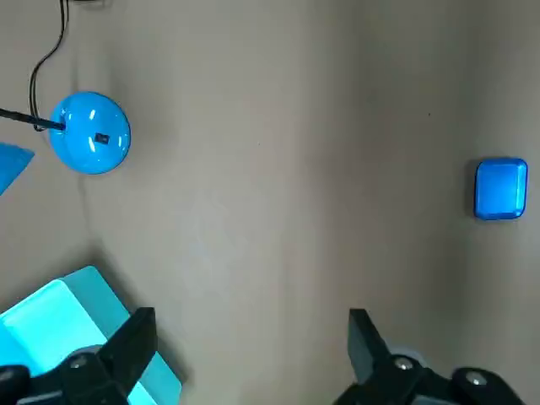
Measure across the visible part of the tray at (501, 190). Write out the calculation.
True span ≈ 10.5 cm
Edge pixels: (501, 158), (501, 218)
Span in pixels = 218 − 158 = 60 px
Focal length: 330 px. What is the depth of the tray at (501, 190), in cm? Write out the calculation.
Depth = focal length × true span / span in pixels = 330 × 10.5 / 60 = 57.8 cm
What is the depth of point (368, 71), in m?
0.561
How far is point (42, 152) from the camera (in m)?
0.587
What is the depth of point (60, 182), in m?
0.595
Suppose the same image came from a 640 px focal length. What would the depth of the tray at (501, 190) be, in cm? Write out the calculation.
Depth = focal length × true span / span in pixels = 640 × 10.5 / 60 = 112.0 cm
